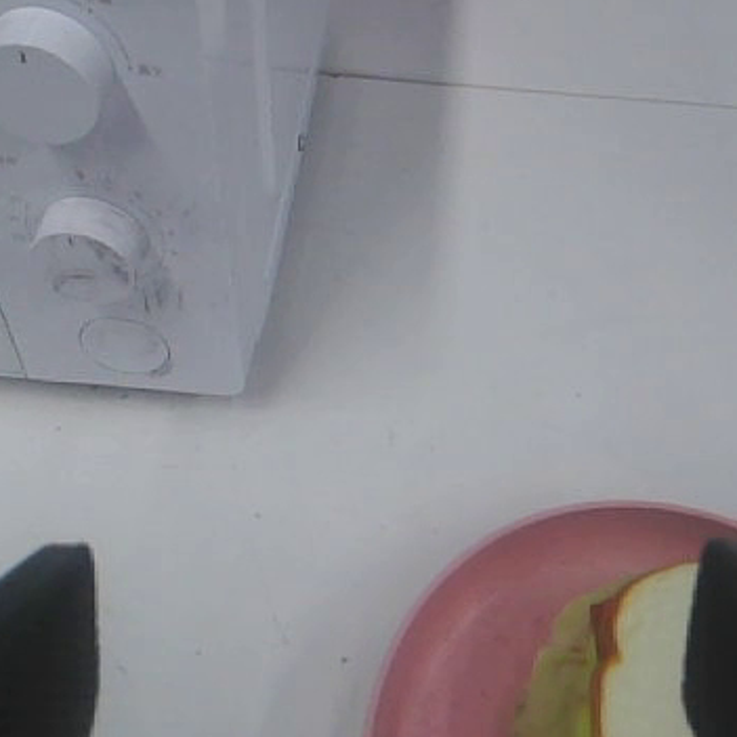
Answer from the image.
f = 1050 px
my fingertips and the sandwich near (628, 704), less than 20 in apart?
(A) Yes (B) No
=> (A)
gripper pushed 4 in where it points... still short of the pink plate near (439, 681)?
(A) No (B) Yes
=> (B)
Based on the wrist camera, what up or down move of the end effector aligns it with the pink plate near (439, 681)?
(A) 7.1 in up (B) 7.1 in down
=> (B)
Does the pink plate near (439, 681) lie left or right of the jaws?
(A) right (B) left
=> (A)
